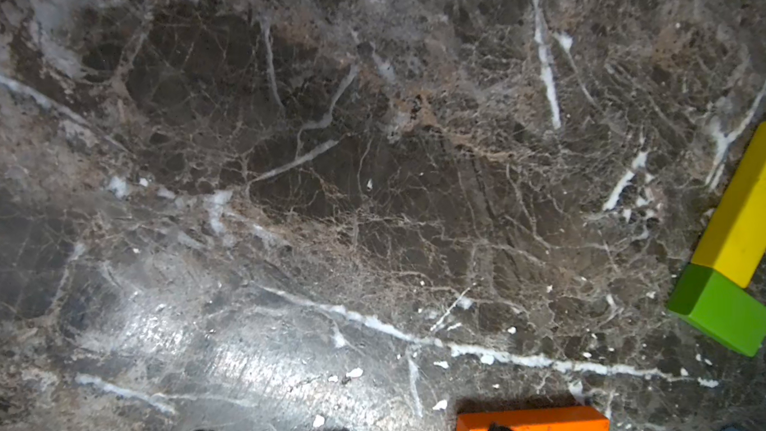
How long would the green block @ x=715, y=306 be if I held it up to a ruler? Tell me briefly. Somewhere around 6.2 centimeters.
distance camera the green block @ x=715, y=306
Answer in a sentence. That's 22.0 centimeters.
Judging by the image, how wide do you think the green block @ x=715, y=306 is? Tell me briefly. Something like 3.2 centimeters.
